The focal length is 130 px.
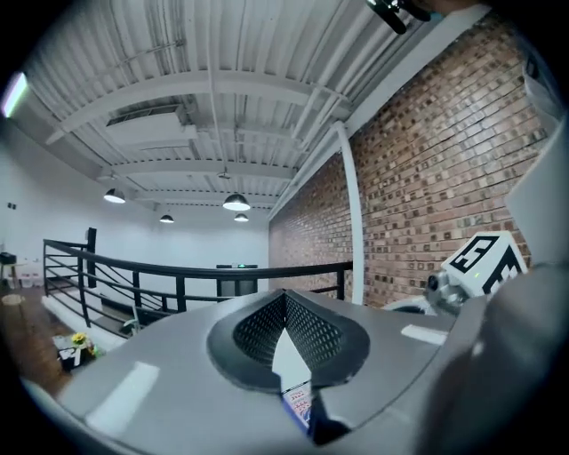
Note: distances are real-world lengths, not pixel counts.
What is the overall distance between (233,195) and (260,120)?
136.2 cm

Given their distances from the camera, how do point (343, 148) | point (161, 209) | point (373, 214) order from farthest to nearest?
point (161, 209)
point (343, 148)
point (373, 214)

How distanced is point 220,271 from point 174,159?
3108 millimetres

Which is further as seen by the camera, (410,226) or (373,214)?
(373,214)

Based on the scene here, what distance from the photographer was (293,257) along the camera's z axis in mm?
3066

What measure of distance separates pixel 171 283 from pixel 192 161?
503.2 cm

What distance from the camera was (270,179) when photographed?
10.065ft

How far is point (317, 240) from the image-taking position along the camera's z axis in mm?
2074

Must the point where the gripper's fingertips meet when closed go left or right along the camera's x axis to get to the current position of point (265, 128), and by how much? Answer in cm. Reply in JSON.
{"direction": "left", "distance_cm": 30.4}

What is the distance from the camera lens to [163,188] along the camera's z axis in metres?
3.75

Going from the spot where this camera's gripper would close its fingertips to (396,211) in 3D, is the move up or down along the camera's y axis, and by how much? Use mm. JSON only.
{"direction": "up", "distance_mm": 151}

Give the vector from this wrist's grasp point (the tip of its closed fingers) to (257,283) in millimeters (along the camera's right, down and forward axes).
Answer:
(-1287, 2774, 5875)

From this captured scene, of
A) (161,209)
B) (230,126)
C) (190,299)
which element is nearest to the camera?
(190,299)

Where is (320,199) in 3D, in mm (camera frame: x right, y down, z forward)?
(566, -390, 2055)

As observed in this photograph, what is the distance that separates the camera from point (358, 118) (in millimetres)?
1182

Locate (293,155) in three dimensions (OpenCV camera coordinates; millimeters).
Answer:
(201, -1469, 2702)

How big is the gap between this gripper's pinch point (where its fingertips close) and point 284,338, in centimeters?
57.3

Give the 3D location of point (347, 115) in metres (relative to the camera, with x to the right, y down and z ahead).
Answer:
(0.782, -1.356, 1.321)

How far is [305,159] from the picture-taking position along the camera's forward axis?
2.79 metres

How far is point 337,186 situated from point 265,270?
1.35m

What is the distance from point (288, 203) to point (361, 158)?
2.53 metres

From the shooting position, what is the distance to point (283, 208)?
4219mm

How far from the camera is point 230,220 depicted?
18.096 ft

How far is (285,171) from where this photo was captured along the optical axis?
10.134ft

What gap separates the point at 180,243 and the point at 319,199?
5.71 meters

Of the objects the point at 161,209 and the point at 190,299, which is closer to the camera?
the point at 190,299

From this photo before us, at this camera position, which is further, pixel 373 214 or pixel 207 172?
pixel 207 172
